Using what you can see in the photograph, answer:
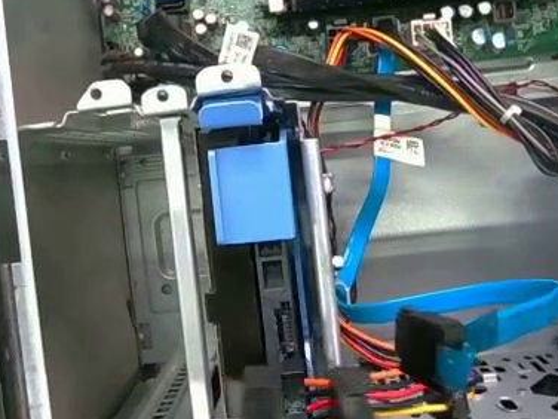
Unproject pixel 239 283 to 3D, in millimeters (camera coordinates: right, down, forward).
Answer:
(-11, 20, 166)

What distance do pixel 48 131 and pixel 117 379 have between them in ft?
0.47

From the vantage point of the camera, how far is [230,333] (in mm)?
168

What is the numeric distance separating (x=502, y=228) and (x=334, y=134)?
0.10m

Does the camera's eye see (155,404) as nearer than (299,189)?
No

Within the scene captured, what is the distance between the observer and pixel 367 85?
0.24 m

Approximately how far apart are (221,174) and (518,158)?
0.21 m

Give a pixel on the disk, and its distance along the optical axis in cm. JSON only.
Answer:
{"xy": [247, 251], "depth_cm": 16.5}

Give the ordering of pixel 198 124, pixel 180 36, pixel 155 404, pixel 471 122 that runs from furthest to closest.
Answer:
pixel 471 122
pixel 155 404
pixel 180 36
pixel 198 124

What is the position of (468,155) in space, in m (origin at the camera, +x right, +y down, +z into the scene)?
(0.100, -0.029, 0.313)

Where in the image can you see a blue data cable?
[524,318]

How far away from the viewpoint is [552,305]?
169 millimetres

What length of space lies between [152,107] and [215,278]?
50mm

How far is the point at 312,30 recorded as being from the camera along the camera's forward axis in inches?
11.34

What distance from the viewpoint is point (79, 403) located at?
217 mm

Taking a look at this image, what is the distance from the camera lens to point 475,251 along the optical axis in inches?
12.48

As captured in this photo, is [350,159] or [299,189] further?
[350,159]

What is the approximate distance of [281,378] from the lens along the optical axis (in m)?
0.17

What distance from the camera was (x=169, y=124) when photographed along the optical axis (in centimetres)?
16.0
